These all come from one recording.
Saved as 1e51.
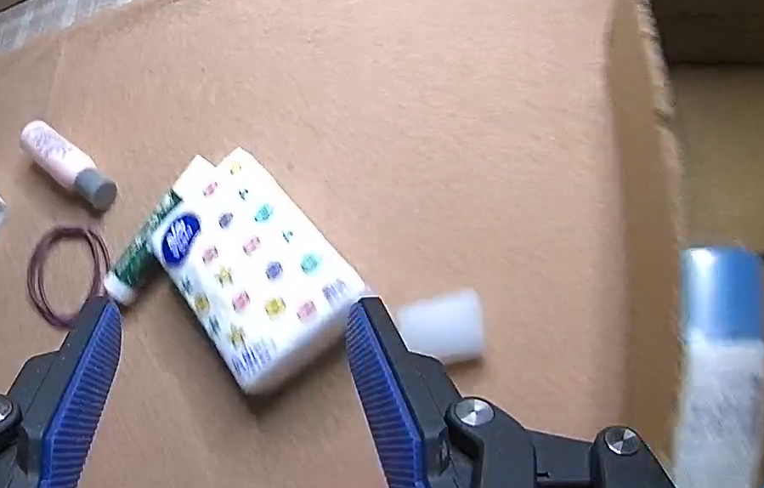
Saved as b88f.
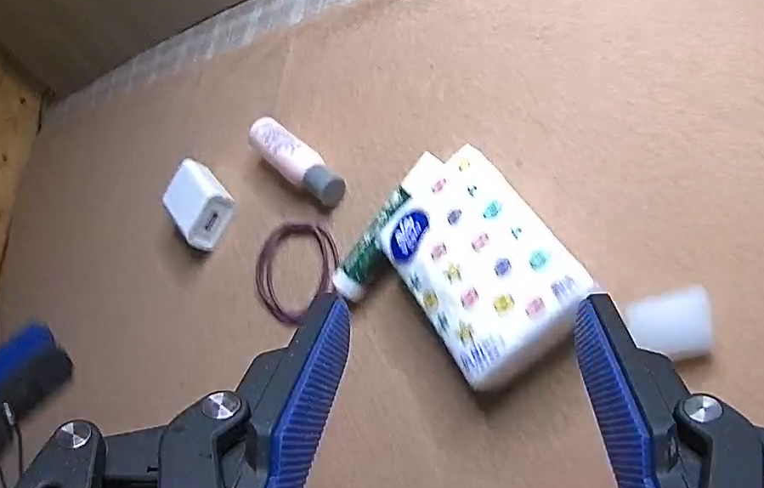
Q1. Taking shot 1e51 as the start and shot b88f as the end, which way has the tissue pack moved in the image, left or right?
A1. Right.

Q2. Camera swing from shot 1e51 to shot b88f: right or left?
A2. Left.

